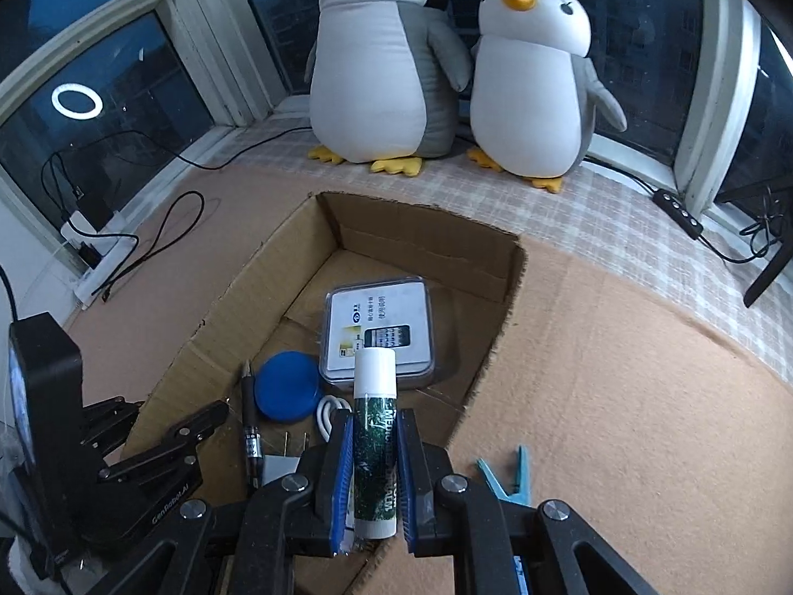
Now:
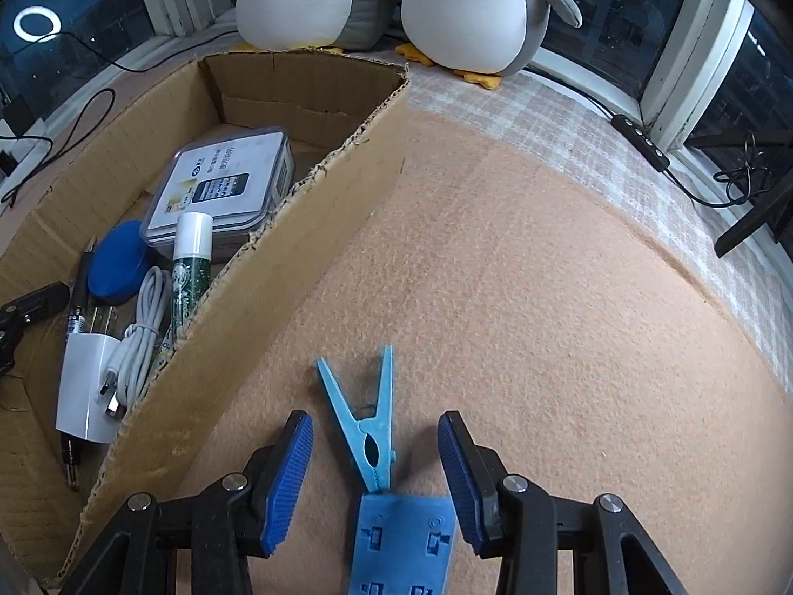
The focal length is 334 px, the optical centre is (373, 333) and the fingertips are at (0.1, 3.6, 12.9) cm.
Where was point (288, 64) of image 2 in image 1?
[411, 215]
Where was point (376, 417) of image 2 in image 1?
[520, 493]
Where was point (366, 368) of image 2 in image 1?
[507, 461]
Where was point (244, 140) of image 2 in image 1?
[391, 288]
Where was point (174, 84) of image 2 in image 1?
[299, 219]
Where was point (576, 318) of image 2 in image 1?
[637, 402]
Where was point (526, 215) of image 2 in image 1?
[600, 326]
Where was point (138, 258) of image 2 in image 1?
[313, 389]
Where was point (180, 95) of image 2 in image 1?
[305, 229]
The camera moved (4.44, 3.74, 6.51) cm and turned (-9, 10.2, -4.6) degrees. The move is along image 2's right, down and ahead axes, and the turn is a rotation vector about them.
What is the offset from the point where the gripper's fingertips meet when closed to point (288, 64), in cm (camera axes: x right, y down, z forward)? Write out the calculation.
Match in image 1: (411, 215)
Lens distortion: too large to triangulate
Depth: about 13.6 cm
Right of the camera: about -4.7 cm
Down from the camera: about -14.9 cm
From the fingertips = (right, down, depth) - fingertips = (-4.7, -14.9, 13.6) - (0.1, 3.6, 12.9) = (-4.8, -18.5, 0.7) cm
Between the fingers? no
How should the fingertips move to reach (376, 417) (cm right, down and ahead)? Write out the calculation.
Match in image 1: (520, 493)
Lens distortion: too large to triangulate
Depth: about 11.8 cm
Right of the camera = (x - centre x) * depth / focal length = (376 - 373) * 11.8 / 334 = 0.1 cm
Down from the camera = (y - centre y) * depth / focal length = (417 - 333) * 11.8 / 334 = 3.0 cm
From the fingertips = (right, down, depth) - fingertips = (0.1, 3.0, 11.8) - (0.1, 3.6, 12.9) = (0.0, -0.6, -1.1) cm
Between the fingers? yes
